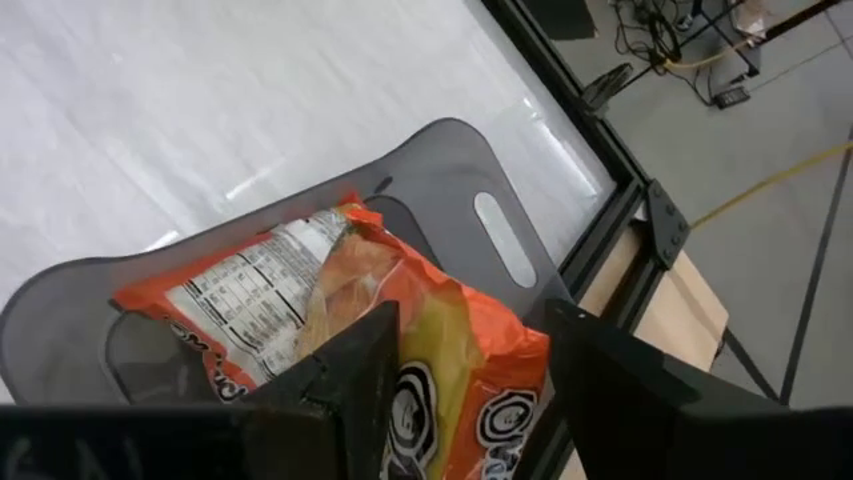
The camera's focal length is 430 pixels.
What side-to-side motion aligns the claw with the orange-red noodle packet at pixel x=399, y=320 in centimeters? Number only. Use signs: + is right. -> -1.7
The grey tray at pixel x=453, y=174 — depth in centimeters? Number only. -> 30.6
